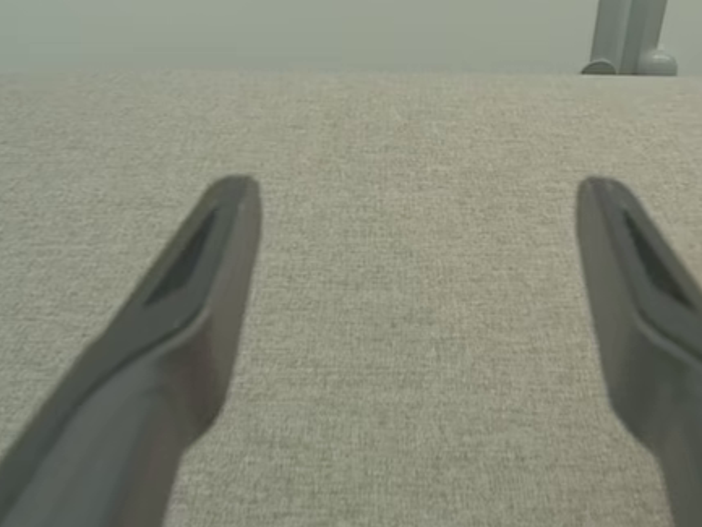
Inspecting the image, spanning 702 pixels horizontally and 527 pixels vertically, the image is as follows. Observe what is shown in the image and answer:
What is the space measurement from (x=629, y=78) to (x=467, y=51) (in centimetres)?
31.4

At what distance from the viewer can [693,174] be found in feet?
1.125

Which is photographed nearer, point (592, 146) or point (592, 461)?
point (592, 461)

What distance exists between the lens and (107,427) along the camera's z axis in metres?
0.071

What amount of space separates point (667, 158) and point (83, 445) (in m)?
0.338

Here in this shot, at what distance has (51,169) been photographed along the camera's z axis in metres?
0.363

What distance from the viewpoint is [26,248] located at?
1.045 feet

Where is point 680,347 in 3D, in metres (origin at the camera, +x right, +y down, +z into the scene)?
(0.033, 0.008, 0.079)

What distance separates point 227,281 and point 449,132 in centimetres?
30.4

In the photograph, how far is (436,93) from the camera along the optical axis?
1.393 ft

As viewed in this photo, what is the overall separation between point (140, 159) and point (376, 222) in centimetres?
12.0

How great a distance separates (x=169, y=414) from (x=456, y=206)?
0.259 meters

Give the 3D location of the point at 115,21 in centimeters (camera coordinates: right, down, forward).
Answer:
(-22.3, -23.1, 74.3)

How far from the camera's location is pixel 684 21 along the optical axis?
724mm

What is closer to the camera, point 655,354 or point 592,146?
point 655,354

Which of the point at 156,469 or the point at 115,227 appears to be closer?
the point at 156,469

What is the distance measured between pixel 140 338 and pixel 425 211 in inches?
10.02

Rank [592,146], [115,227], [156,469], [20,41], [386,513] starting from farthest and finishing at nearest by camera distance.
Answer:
[20,41], [592,146], [115,227], [386,513], [156,469]

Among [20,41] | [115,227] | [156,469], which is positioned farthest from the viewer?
[20,41]

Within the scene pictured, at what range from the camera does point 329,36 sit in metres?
0.740

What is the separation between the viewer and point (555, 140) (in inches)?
14.57

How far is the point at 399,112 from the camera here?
1.310 ft

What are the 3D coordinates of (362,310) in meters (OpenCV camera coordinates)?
(0.005, 0.016, 0.281)
